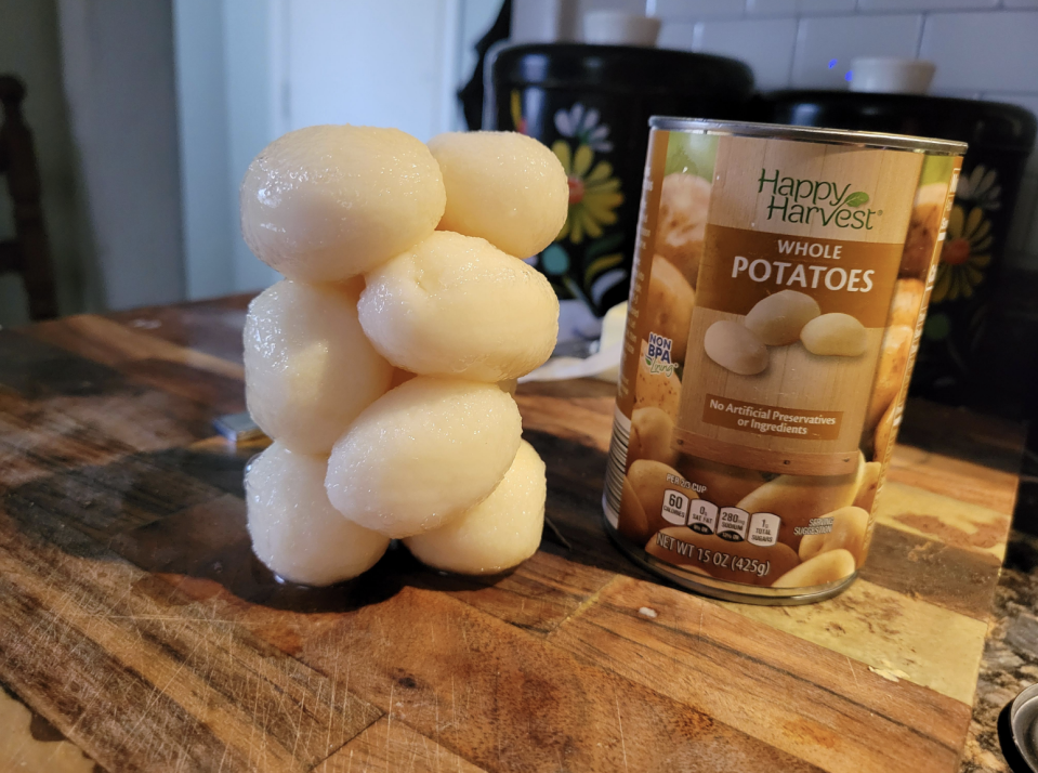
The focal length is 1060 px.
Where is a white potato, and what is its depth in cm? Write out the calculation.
Position in the image: (340, 199)
Edge pixels: (242, 219), (442, 180)
Span in pixels = √((442 - 242)² + (219 - 180)²) = 204 px
Actual span ≈ 4.6 cm
Depth = focal length · actual span / span in pixels = 1060 · 4.6 / 204 = 23.9 cm
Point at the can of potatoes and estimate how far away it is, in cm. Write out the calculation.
Position in the image: (772, 351)
Edge pixels: (715, 593), (819, 130)
Span in pixels = √((819 - 715)² + (593 - 130)²) = 475 px
Actual span ≈ 12.2 cm
Depth = focal length · actual span / span in pixels = 1060 · 12.2 / 475 = 27.2 cm
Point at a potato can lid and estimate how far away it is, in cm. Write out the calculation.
Position in the image: (811, 135)
Edge pixels: (648, 120), (964, 148)
Span in pixels = √((964 - 648)² + (148 - 120)²) = 317 px
Actual span ≈ 7.7 cm
Depth = focal length · actual span / span in pixels = 1060 · 7.7 / 317 = 25.7 cm
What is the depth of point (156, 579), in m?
0.275
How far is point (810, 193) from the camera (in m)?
0.257
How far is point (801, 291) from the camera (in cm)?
26.3
